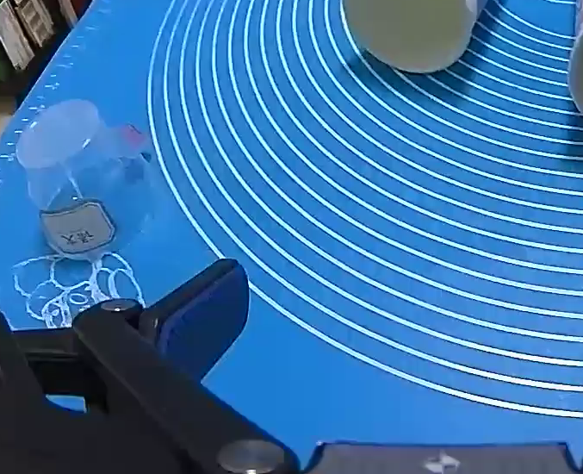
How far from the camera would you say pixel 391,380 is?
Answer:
22.0 cm
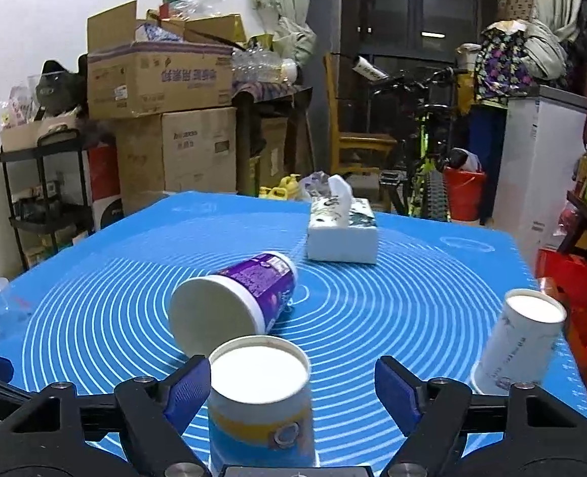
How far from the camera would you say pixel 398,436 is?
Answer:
22.5 cm
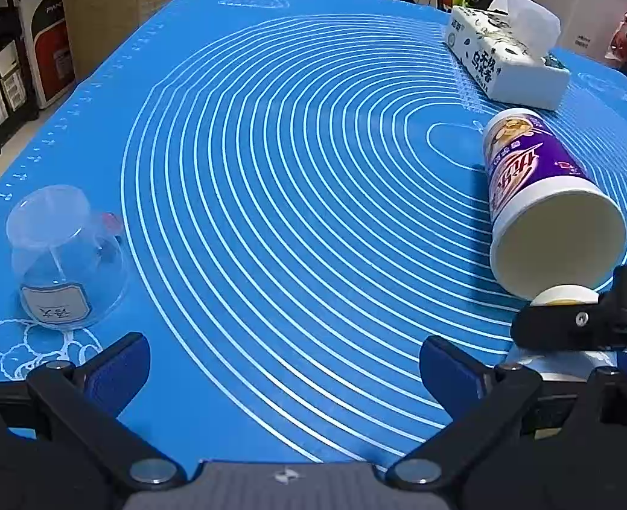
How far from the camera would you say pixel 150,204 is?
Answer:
25.3 cm
